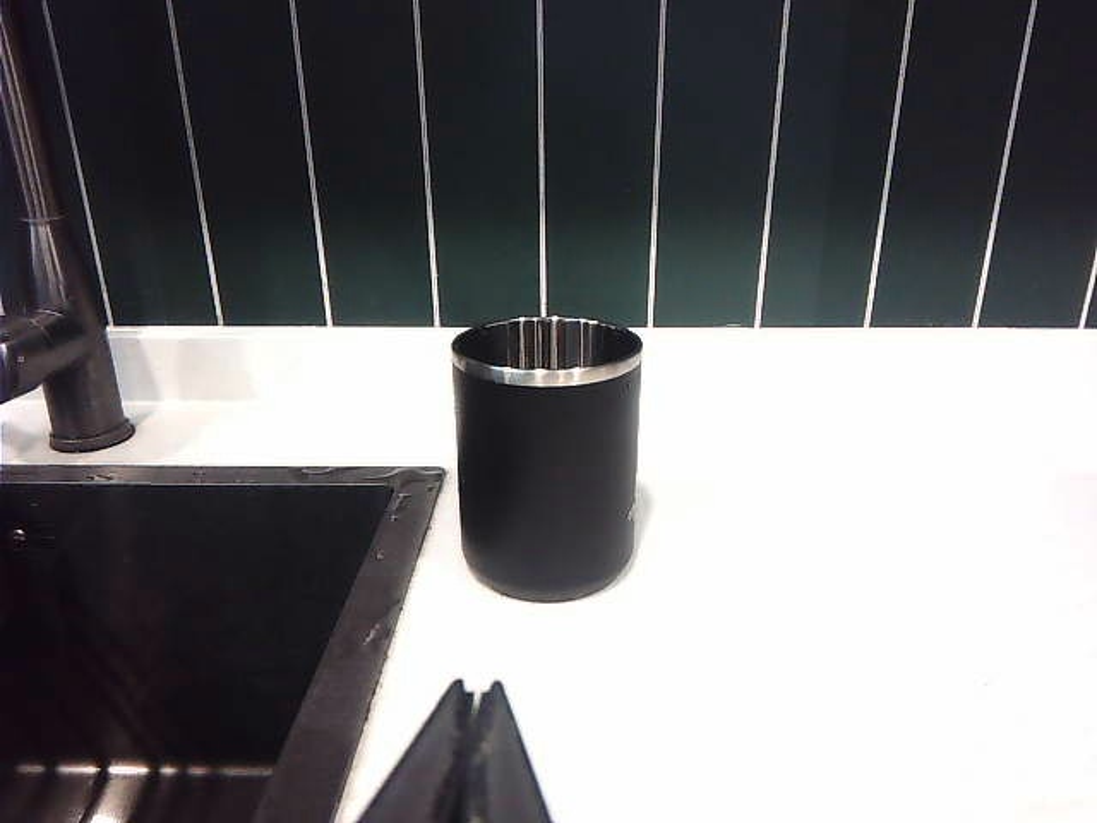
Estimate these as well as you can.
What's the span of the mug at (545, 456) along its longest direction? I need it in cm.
13.4 cm
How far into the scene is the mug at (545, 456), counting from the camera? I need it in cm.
32.1 cm
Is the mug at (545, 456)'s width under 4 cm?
no
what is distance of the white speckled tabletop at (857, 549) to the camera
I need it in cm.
39.0 cm
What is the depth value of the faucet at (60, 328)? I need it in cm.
46.4 cm
